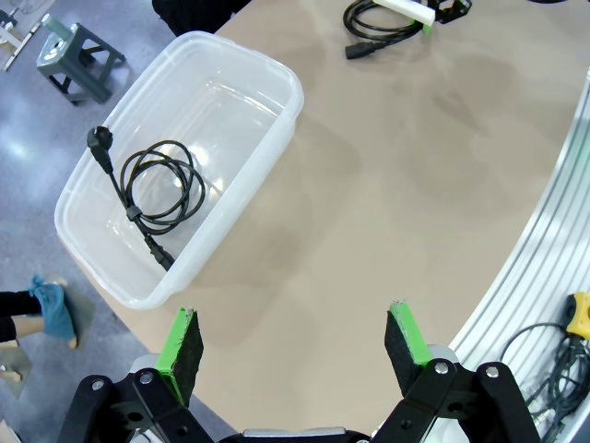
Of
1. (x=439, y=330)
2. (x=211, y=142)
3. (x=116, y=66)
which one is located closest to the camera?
(x=439, y=330)

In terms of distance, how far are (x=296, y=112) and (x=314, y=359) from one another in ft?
1.023

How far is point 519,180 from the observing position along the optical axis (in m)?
0.418

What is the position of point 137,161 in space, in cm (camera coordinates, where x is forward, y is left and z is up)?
(43.6, 22.1, 9.5)

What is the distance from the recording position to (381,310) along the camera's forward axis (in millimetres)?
418

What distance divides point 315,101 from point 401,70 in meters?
0.148

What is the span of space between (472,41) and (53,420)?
242.3 cm

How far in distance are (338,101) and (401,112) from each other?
0.094 m

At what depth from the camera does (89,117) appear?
1.584 m

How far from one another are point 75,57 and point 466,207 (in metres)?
1.785

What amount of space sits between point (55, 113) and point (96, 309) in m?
1.252

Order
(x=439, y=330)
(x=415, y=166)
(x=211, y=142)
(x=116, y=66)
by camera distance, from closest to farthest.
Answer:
(x=439, y=330) < (x=415, y=166) < (x=211, y=142) < (x=116, y=66)

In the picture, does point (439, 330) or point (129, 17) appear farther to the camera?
point (129, 17)

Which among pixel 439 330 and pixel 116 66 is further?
pixel 116 66

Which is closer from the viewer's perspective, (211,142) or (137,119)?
(137,119)

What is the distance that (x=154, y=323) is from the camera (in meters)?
0.451

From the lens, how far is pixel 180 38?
0.387 metres

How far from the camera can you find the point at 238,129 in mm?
471

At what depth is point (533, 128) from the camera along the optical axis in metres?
0.426

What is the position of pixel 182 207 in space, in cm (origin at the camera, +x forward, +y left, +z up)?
(44.2, 15.2, 2.8)

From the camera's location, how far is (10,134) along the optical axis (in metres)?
1.692

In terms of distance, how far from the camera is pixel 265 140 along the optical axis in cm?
35.5

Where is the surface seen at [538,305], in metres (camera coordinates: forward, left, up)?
(0.515, -0.479, -0.152)
